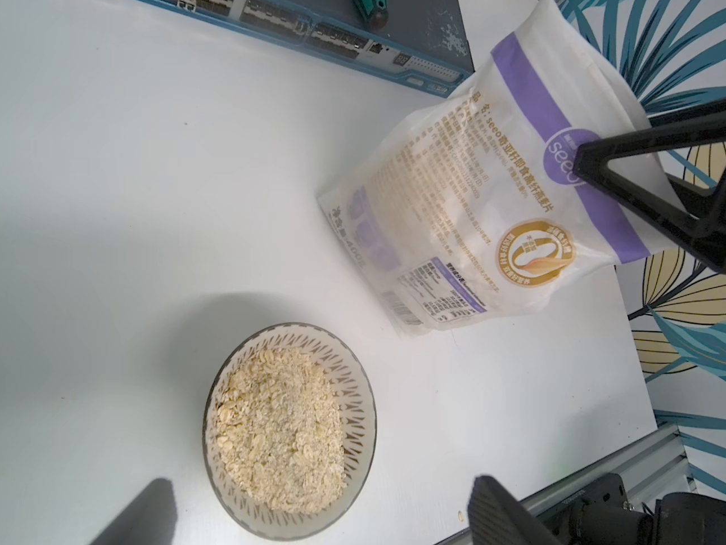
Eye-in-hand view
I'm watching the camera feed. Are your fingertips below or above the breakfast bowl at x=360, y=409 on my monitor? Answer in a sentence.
The fingertips appear below the breakfast bowl at x=360, y=409 in the shot.
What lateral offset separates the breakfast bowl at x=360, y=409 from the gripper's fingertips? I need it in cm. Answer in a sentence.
Lining my fingers up with the breakfast bowl at x=360, y=409 takes a sideways move of 2.7 cm to the right.
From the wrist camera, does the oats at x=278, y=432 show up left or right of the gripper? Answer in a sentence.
To reach the oats at x=278, y=432, the hand has to go left.
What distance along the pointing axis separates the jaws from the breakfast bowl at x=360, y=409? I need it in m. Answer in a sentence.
Measured along the approach axis, the fingertips are short of the breakfast bowl at x=360, y=409 by 0.131 m.
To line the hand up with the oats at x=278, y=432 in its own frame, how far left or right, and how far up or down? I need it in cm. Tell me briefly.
Move 2.6 cm to the left and 9.3 cm down.
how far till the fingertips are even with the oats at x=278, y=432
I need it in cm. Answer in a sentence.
Depth-wise, along the approach, the oats at x=278, y=432 lies in front of the fingers by 10.3 cm.
